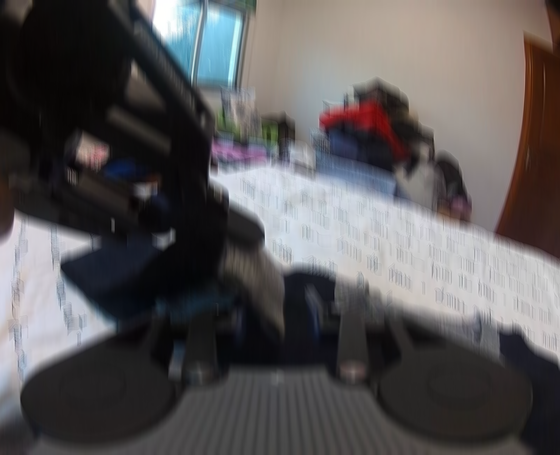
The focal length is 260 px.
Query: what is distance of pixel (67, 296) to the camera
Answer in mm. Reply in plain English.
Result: Its depth is about 204 mm.
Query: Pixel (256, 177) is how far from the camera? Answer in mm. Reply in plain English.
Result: 660 mm.
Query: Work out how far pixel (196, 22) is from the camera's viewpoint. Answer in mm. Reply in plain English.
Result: I'd say 1739 mm.
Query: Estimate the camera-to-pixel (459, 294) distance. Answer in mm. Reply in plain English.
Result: About 277 mm.
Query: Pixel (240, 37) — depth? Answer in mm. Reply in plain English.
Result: 2162 mm, roughly.
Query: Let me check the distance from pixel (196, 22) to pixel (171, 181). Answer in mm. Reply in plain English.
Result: The distance is about 2642 mm.
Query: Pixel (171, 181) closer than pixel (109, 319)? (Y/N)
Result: Y
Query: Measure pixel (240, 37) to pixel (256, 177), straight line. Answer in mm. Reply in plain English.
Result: Just about 2465 mm.
